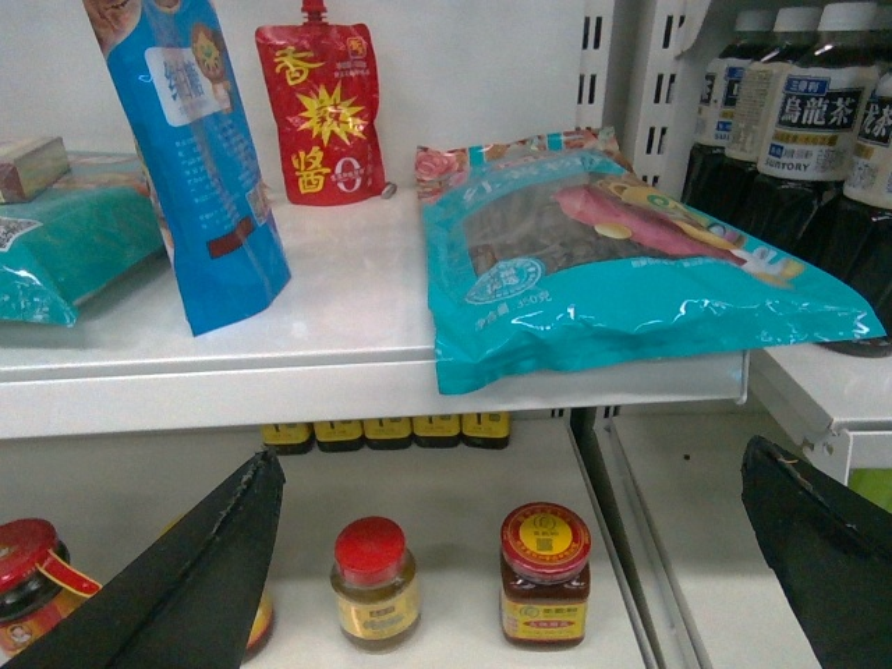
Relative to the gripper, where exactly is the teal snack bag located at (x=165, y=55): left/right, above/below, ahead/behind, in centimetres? left 14.1, up 5.6 and forward 21.6
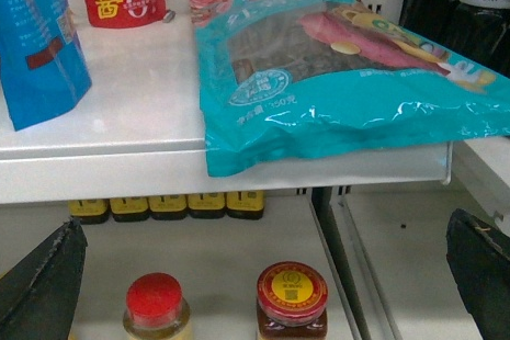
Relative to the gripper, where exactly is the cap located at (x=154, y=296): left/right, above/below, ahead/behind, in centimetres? left 7.4, down 28.0 and forward 21.7
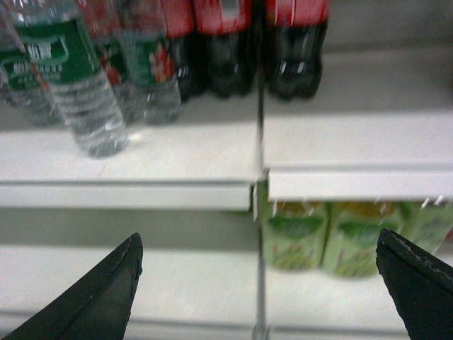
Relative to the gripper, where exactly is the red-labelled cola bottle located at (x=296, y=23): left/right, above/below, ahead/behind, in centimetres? right 6.2, up 6.0 and forward 30.4
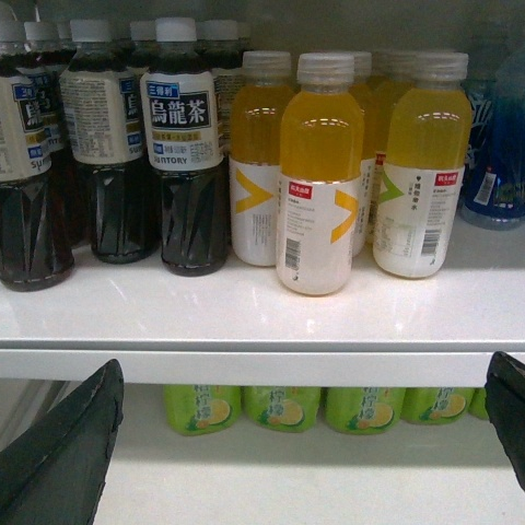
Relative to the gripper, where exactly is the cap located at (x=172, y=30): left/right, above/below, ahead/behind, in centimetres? left 8.2, up 6.4 and forward 29.8
